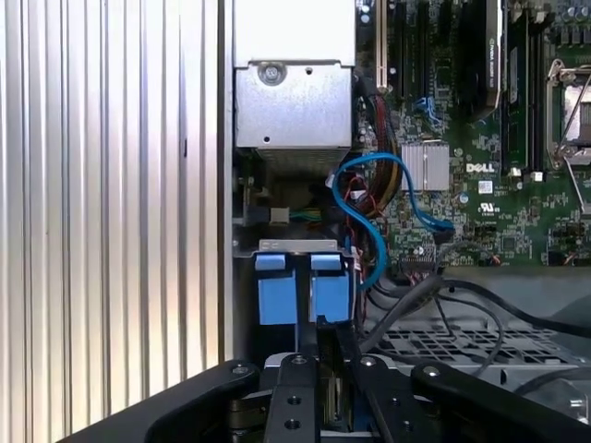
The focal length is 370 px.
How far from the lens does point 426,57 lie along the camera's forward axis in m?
0.337

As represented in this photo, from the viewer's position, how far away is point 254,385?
10.2 cm

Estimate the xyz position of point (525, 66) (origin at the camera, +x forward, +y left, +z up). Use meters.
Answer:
(0.322, -0.206, 0.142)

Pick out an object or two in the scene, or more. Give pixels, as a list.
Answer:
- looping blue cable [378, 242]

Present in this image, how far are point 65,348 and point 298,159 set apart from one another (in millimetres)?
315

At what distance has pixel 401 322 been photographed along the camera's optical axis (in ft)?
1.170

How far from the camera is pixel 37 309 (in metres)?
0.363

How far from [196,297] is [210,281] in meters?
0.021

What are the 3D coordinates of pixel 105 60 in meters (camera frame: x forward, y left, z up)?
(0.362, 0.189, 0.166)

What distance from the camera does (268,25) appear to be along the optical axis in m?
0.194

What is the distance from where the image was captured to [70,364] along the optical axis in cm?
36.2

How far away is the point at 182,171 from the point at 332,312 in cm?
23.1

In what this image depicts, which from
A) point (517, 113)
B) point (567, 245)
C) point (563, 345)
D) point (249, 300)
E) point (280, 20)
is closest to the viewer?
point (280, 20)

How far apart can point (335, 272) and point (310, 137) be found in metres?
0.077

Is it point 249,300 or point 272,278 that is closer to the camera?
point 272,278

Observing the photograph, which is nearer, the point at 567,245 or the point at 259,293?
the point at 259,293

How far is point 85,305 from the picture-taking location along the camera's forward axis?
0.361 m

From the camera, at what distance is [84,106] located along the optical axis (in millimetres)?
361
